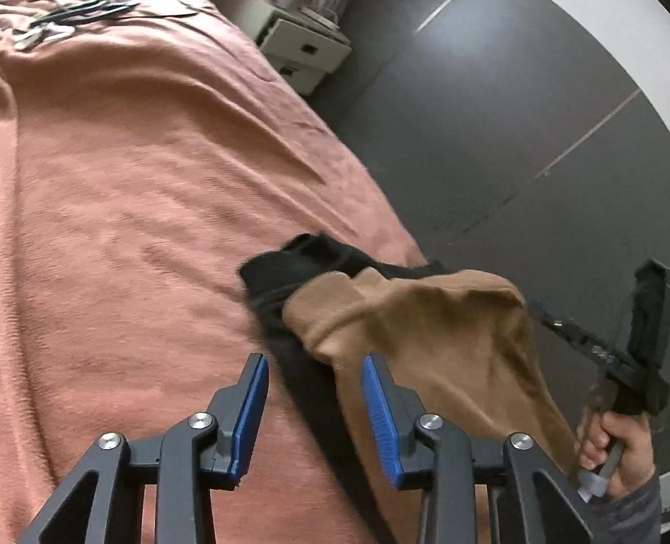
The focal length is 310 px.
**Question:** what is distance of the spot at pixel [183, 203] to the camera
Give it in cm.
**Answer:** 18.4 centimetres

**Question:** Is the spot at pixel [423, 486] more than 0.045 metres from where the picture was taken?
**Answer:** yes

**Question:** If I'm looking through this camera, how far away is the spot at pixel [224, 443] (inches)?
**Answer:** 2.8 inches

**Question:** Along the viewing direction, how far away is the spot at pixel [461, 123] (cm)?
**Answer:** 89.1 centimetres

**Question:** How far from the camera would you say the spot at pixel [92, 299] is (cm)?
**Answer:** 12.1 centimetres

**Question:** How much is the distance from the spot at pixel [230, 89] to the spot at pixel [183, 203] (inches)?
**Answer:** 5.3 inches

